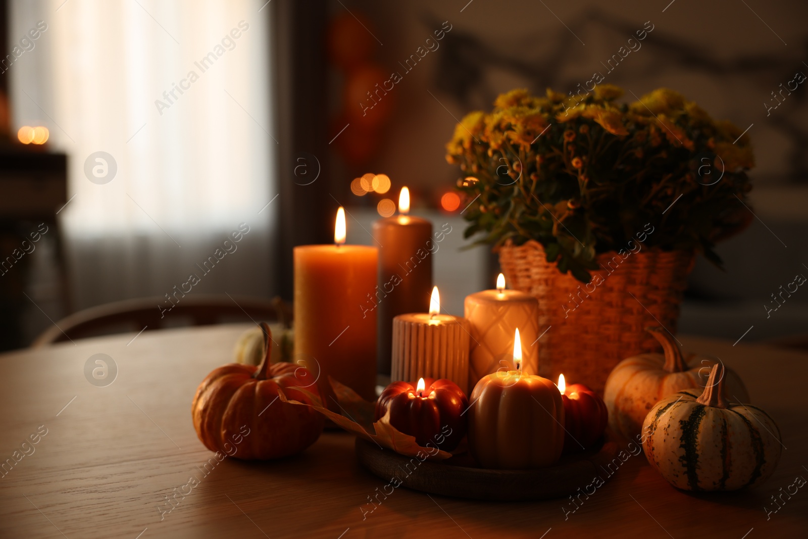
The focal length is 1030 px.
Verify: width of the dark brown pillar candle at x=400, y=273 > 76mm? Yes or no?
No

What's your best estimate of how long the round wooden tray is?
That's around 186mm.

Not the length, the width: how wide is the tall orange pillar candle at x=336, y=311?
My estimate is 70mm.

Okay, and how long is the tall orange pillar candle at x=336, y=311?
Approximately 167mm.

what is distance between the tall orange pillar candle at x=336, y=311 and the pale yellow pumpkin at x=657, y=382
I get 277mm.

